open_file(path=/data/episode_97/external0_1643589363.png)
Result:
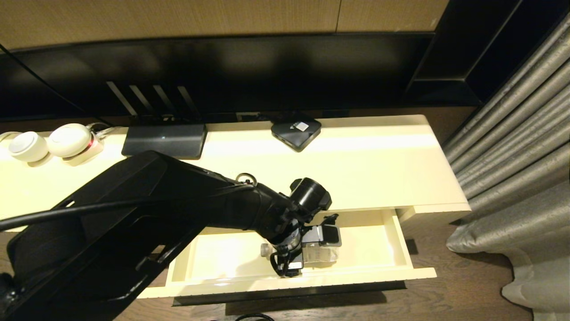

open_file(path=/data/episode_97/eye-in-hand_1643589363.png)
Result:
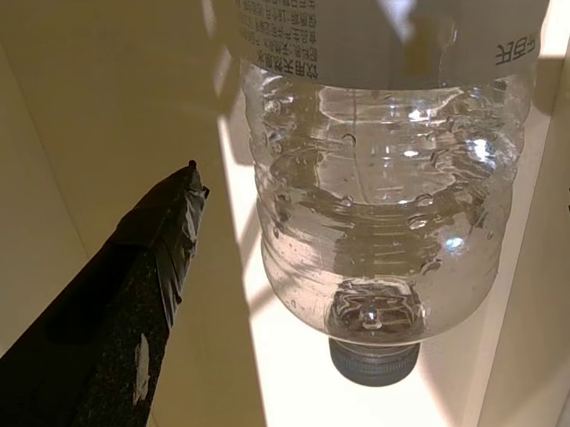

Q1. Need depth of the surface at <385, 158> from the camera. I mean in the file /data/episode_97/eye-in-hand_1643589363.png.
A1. Roughly 0.10 m.

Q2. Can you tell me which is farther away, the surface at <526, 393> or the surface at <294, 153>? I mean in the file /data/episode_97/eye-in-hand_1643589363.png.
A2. The surface at <526, 393>.

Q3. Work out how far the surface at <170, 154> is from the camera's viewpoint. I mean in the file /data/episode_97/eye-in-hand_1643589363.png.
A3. Roughly 0.18 m.

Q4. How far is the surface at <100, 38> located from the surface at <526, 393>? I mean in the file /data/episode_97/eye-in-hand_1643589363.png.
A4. Roughly 0.20 m.

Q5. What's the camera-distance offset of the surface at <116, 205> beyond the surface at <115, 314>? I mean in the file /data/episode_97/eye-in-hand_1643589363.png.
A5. Roughly 0.11 m.

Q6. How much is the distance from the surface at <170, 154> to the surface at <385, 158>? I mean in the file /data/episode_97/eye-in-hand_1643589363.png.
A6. Roughly 0.10 m.

